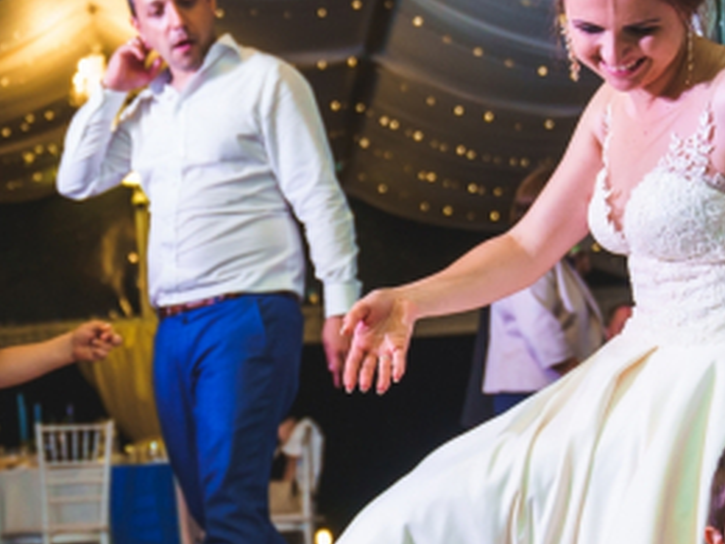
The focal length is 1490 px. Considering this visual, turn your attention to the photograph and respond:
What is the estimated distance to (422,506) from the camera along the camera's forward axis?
1839 millimetres

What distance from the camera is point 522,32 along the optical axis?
26.3 feet

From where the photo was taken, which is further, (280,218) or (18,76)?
(18,76)

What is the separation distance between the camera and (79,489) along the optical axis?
6698 mm

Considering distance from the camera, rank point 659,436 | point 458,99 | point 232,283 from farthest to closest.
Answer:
1. point 458,99
2. point 232,283
3. point 659,436

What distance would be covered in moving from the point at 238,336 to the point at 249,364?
60mm

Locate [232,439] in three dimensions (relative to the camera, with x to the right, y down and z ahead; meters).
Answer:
(-0.25, 0.32, 2.85)

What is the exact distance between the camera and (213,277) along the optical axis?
2.93m

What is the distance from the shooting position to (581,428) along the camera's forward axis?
1.85 metres

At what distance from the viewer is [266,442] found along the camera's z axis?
2.93 meters

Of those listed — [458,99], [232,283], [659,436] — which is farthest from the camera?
[458,99]

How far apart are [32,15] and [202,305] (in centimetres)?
701

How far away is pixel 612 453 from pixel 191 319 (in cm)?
130

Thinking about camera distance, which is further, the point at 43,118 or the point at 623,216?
the point at 43,118

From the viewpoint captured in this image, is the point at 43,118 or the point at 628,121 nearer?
the point at 628,121

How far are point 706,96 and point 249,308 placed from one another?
4.03 feet

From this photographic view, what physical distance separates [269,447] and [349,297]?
0.34 m

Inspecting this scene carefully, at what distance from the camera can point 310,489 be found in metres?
8.94

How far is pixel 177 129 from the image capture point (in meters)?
3.07

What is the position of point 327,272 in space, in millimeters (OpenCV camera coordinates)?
(-70, 1, 2951)

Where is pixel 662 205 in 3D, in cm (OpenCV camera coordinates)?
(37, -8, 190)

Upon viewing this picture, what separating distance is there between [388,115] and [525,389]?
22.2 ft

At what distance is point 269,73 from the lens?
302cm
